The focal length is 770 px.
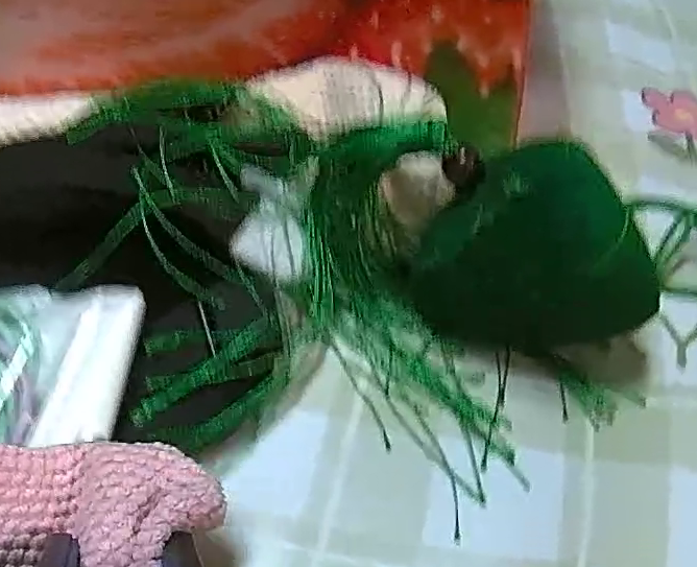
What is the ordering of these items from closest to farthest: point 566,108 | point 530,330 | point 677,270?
point 530,330 → point 677,270 → point 566,108

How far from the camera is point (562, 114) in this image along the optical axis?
1.025 feet

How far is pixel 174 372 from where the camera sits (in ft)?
0.657

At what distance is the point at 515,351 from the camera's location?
22.5 centimetres

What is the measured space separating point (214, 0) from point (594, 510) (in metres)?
0.197

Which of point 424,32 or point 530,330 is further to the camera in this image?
point 424,32

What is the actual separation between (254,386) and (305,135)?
78 millimetres

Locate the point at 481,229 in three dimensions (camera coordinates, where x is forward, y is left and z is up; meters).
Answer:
(0.200, -0.035, 0.014)

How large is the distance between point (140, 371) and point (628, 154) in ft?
0.683

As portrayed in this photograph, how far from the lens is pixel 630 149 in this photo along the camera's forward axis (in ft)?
0.977

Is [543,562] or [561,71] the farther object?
[561,71]

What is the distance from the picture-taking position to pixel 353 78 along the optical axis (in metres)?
0.256

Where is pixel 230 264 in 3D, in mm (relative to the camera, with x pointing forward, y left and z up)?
(212, 32, 5)

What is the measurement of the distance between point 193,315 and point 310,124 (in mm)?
76

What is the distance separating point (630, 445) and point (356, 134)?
11.4 centimetres

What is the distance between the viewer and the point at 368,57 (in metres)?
0.263

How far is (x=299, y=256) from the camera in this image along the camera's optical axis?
8.60 inches

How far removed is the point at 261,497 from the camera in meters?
0.194

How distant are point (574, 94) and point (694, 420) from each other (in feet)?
0.531

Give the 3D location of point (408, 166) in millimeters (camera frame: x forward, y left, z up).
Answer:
(223, -18, 33)

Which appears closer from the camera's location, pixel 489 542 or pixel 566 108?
pixel 489 542

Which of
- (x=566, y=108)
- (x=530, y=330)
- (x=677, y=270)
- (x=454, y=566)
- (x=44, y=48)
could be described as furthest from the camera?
(x=566, y=108)

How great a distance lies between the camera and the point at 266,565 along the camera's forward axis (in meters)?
0.181
